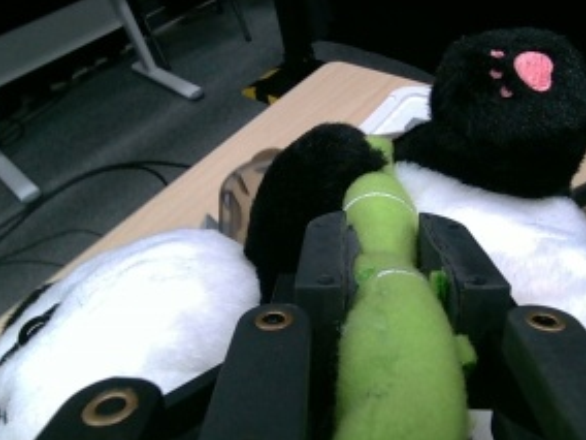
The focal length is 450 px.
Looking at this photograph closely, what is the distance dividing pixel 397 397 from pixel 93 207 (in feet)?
5.626

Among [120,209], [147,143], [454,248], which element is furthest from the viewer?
[147,143]

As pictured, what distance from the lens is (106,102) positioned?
6.944 feet

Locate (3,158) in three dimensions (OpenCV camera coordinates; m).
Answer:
(-1.106, -0.237, 1.859)

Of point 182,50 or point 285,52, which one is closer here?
point 285,52

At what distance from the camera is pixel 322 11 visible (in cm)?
172.9

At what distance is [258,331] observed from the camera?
71 mm

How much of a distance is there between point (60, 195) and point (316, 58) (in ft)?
3.686

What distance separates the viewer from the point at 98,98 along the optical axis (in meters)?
2.160

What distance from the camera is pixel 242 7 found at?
2618 millimetres

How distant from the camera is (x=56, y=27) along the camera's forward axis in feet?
6.290

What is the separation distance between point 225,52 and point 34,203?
111.6 cm

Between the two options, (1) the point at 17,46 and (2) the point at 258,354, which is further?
(1) the point at 17,46

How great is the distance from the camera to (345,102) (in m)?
0.660

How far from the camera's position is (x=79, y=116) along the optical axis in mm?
2071

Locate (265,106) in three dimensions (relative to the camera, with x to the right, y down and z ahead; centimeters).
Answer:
(-10.8, -46.4, 186.8)

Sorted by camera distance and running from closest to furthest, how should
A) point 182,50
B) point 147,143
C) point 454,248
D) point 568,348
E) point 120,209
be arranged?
point 568,348
point 454,248
point 120,209
point 147,143
point 182,50

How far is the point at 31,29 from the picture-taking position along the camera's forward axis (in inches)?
73.12

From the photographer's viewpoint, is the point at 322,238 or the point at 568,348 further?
the point at 322,238

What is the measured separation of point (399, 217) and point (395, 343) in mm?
52

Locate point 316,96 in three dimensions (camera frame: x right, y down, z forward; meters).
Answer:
(0.038, -0.188, 0.685)

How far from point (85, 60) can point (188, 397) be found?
2.568m

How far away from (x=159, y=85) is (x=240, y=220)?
1937 millimetres
